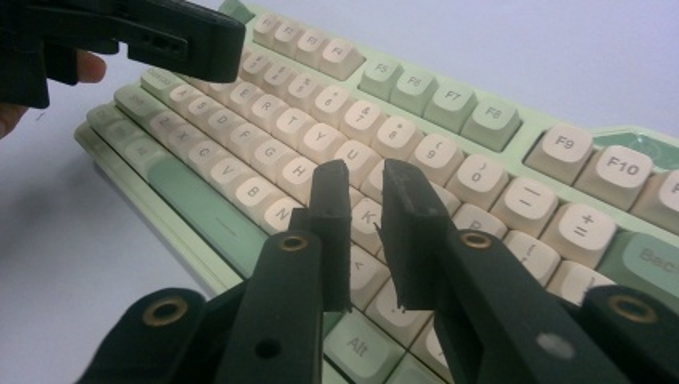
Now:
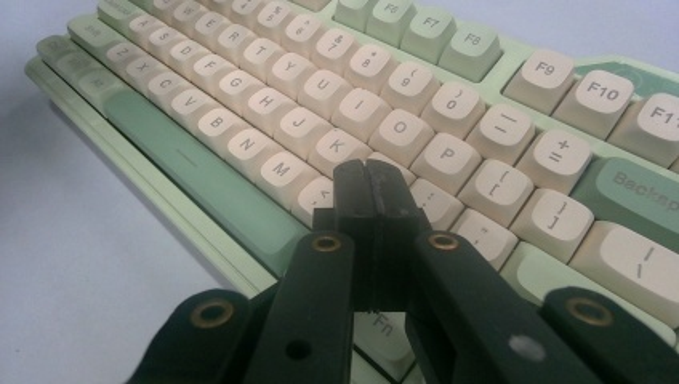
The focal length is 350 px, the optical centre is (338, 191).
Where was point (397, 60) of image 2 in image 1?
[422, 130]
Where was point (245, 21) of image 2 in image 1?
[277, 92]
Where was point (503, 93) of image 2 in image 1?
[525, 163]
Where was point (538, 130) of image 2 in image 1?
[561, 201]
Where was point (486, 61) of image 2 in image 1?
[507, 132]
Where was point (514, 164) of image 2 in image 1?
[539, 236]
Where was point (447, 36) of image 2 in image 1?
[469, 108]
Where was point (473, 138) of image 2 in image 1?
[498, 210]
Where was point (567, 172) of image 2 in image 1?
[593, 247]
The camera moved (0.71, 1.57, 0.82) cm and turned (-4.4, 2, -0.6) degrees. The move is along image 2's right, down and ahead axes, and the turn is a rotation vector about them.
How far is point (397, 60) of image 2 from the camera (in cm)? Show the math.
Match in image 1: (422, 130)
Lens distortion: small
With the camera's turn undone = (422, 130) rotated by (4.4, -2, 0.6) degrees = (411, 103)
Disparity in y = 103 - 60 = 43 px
Pixels from centre = 103 - 191 = -88 px
Depth = (focal length · move down - pixels from centre · move ahead) / disparity = (350 · 1.57 - (-88) · 0.82) / 43 = (549.5 - (-72.16)) / 43 = 621.66 / 43 = 14.5 cm
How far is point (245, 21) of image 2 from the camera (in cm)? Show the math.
Match in image 1: (277, 92)
Lens distortion: small
With the camera's turn undone = (277, 92) rotated by (4.4, -2, 0.6) degrees = (264, 61)
Disparity in y = 61 - 21 = 40 px
Pixels from centre = 61 - 191 = -130 px
Depth = (focal length · move down - pixels from centre · move ahead) / disparity = (350 · 1.57 - (-130) · 0.82) / 40 = (549.5 - (-106.6)) / 40 = 656.1 / 40 = 16.4 cm
